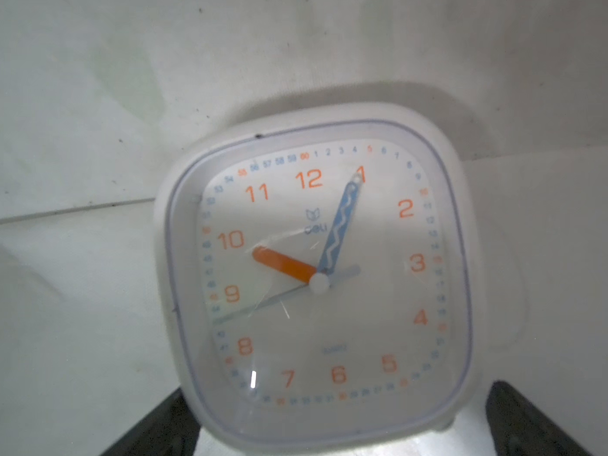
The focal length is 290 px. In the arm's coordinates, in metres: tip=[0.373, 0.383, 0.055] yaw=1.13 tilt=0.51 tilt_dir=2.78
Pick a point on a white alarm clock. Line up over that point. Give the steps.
White alarm clock: pixel (316, 234)
Spot straight below the gripper: (342, 358)
Offset right in the picture ≈ -0.007 m
Offset up in the picture ≈ 0.050 m
Picture right, in the arm's axes = (cos(yaw), sin(yaw)) = (cos(1.13), sin(1.13)) = (0.427, 0.904)
Picture up, in the arm's axes = (-sin(yaw), cos(yaw)) = (-0.904, 0.427)
Move = offset right × picture right + offset up × picture up = -0.007 × (0.427, 0.904) + 0.050 × (-0.904, 0.427) = (-0.048, 0.015) m
Goal = tip + move = (0.373, 0.383) + (-0.048, 0.015) = (0.325, 0.398) m
Length of the move = √((-0.048)² + 0.015²) = 0.050 m
Lined up before moving (within 0.02 m)? 0.050 ≥ 0.02, so no
